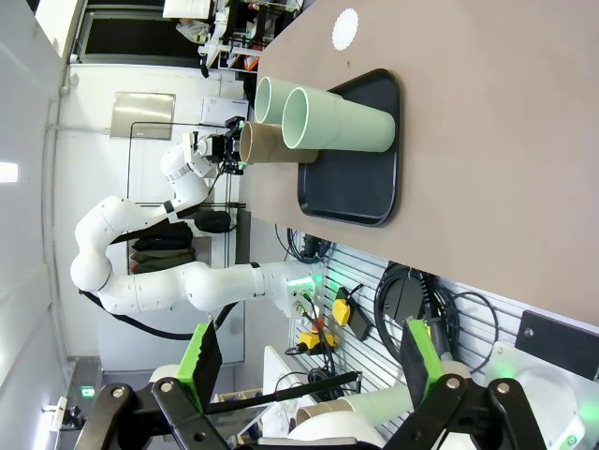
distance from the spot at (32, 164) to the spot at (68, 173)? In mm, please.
About 714 millimeters.
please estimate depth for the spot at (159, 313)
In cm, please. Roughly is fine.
About 380 centimeters.
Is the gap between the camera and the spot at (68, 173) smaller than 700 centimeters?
Yes.
